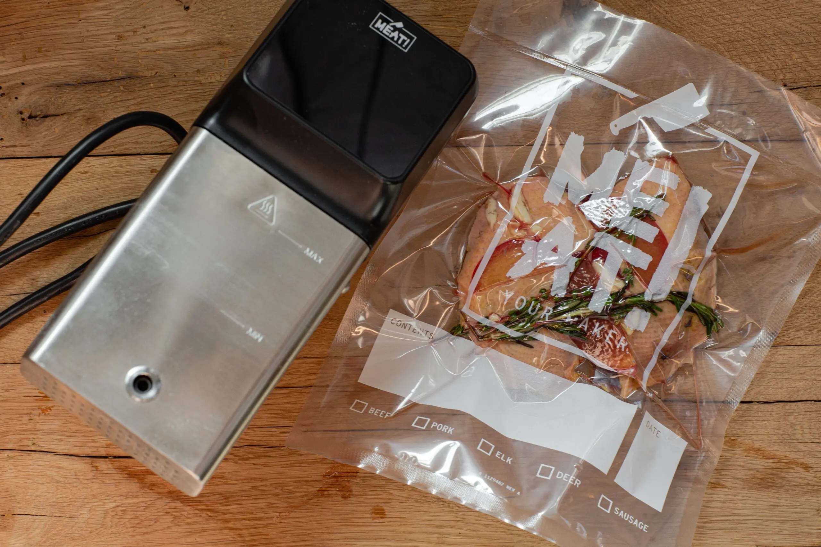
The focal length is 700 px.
**I'm curious how wide the stainless steel device body is.
A: 8.9 cm
B: 15.5 cm**
A

**Estimate the physical length of the rosemary sprig at (579, 311) from the picture.
A: 13.1 cm
B: 26.5 cm
C: 18.6 cm
D: 37.7 cm**
A

**What is the longest measurement of the white printed label area at (497, 391)?
A: 3.8 cm
B: 13.6 cm
C: 5.8 cm
D: 8.9 cm**
B

